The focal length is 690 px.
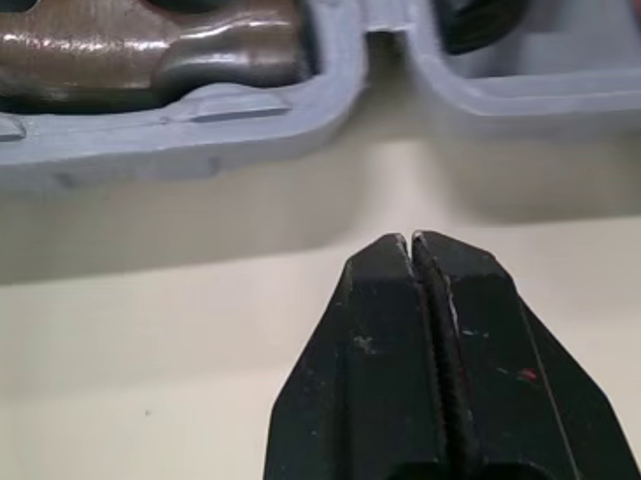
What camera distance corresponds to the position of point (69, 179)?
11.6 cm

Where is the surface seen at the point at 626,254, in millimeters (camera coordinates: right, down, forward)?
(57, 3, 126)

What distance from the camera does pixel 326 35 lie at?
0.118 meters

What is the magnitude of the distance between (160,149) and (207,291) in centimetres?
2.6

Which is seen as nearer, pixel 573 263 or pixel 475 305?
pixel 475 305

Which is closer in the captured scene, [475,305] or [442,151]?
[475,305]

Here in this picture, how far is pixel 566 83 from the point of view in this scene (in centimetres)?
12.2

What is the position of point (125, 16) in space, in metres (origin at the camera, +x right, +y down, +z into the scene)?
(-0.034, -0.039, 0.118)

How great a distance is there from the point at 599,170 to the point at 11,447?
4.52 inches

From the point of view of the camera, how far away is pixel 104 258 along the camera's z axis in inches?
4.79

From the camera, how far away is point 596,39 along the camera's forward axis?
0.132 m

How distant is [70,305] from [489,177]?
0.079 meters

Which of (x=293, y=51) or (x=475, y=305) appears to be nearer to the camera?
(x=475, y=305)

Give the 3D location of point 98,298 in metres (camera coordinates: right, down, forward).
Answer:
(-0.038, 0.010, 0.121)

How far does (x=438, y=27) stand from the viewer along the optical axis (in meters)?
0.123

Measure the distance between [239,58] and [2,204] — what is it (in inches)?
1.90

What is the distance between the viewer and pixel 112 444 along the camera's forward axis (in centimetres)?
11.5

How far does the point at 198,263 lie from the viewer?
122 mm

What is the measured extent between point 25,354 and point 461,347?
8.2 centimetres

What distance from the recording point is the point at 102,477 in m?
0.114
